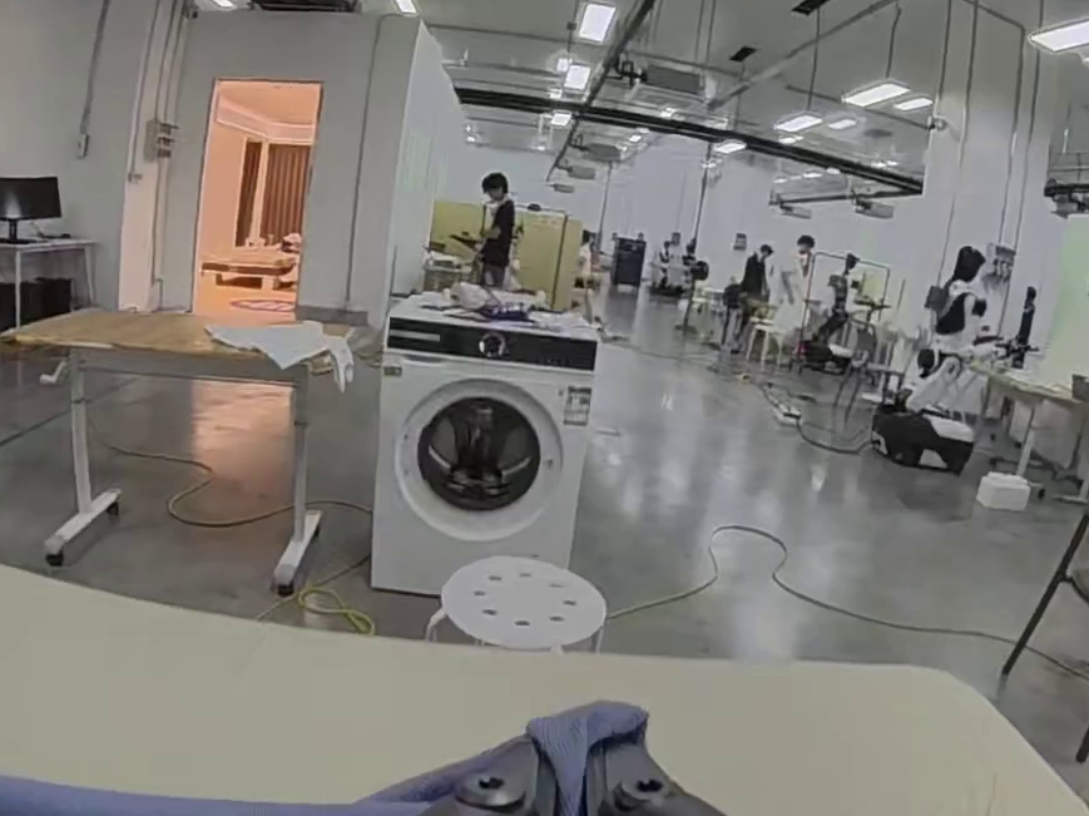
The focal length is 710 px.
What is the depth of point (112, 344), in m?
1.61
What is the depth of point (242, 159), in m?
6.20
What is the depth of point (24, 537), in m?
1.87
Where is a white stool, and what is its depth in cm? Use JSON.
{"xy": [526, 606], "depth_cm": 129.4}
